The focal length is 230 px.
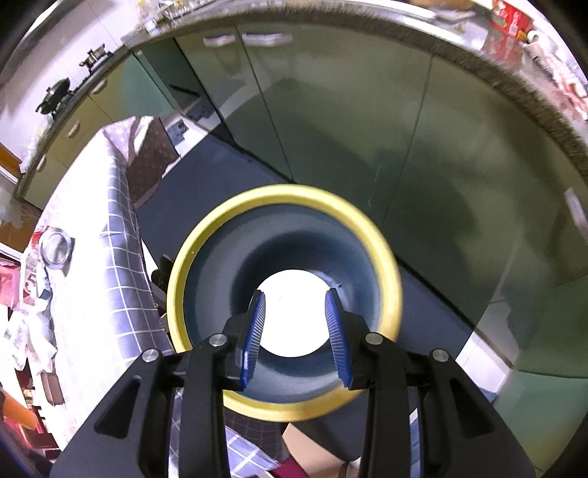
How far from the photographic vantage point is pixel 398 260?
30.52 inches

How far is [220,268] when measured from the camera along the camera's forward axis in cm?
22.7

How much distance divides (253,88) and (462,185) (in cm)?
59.5

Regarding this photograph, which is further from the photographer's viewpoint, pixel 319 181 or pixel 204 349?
pixel 319 181

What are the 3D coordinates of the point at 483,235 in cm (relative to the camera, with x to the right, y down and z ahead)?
(38.6, -1.5, 33.2)

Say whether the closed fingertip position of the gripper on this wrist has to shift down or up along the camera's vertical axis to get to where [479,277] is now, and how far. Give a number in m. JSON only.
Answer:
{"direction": "down", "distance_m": 0.050}

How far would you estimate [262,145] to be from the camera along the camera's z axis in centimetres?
88.9

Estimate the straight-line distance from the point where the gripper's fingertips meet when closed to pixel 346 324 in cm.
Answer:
4.8

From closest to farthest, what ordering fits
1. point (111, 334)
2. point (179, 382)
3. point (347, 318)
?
point (179, 382)
point (347, 318)
point (111, 334)

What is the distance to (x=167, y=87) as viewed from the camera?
1041 mm

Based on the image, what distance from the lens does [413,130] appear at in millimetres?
307

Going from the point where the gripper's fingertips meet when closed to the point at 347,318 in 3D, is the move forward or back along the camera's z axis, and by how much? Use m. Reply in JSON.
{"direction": "back", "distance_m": 0.039}

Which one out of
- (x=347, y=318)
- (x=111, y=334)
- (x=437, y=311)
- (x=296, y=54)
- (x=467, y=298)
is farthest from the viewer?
(x=437, y=311)

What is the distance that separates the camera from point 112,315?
0.598 feet

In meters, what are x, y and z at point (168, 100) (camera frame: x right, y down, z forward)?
(-0.891, -1.034, 1.226)

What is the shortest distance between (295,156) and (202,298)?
2.182 feet

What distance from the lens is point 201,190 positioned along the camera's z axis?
1101 millimetres

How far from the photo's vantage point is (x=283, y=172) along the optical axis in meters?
1.00

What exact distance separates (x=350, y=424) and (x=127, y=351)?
840 mm

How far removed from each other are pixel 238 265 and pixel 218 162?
42.79 inches

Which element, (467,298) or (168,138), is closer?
(168,138)

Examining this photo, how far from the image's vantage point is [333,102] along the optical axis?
39.8 centimetres

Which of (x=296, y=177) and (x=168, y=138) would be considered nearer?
(x=168, y=138)

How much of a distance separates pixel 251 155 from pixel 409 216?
0.87 m

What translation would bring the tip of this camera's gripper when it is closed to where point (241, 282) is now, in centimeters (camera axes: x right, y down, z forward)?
(-5.2, 0.5, 10.1)

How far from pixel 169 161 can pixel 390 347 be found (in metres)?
0.55

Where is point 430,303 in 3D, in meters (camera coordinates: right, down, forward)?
(0.517, 0.224, 0.703)
